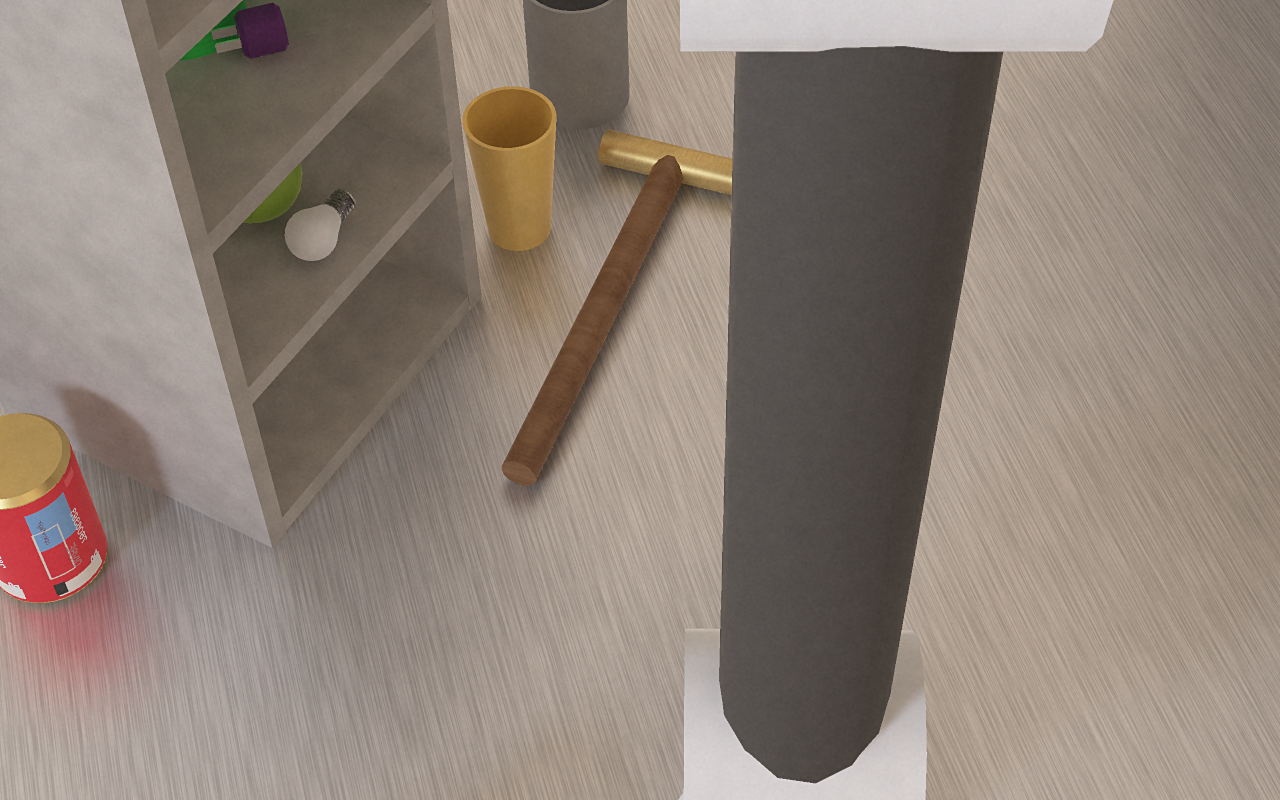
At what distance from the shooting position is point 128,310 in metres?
1.189

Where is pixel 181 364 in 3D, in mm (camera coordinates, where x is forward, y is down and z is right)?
(1203, -21, -273)

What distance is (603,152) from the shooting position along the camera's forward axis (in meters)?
1.521

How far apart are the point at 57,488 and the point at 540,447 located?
310mm

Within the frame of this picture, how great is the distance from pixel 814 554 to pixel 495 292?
68.3cm

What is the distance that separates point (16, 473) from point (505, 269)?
1.311 feet

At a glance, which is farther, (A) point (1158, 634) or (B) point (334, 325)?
(B) point (334, 325)

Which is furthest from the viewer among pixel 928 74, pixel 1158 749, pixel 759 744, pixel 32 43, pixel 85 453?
pixel 85 453

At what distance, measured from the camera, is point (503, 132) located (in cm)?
145.9

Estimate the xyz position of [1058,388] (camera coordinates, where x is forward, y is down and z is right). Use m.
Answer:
(1.393, -0.008, 0.288)

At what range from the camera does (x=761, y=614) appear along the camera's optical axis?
871 millimetres

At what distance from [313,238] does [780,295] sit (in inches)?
24.47

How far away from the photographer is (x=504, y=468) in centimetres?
134.0

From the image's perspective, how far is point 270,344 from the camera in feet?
4.057

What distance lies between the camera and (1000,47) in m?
0.583

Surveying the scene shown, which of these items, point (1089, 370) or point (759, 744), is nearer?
point (759, 744)

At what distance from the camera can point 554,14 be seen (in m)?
1.480
